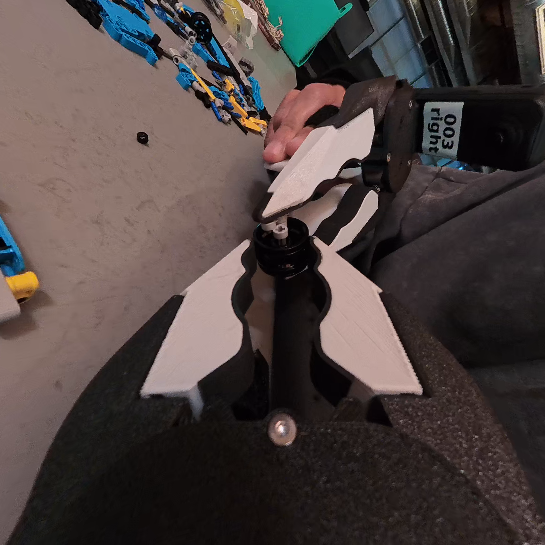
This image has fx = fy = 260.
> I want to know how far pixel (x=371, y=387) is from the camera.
Approximately 6.3 cm.
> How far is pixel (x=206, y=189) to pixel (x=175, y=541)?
23.0 cm or so.
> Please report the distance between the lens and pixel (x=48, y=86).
15.8 cm.
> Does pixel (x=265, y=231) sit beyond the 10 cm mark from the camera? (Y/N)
Y
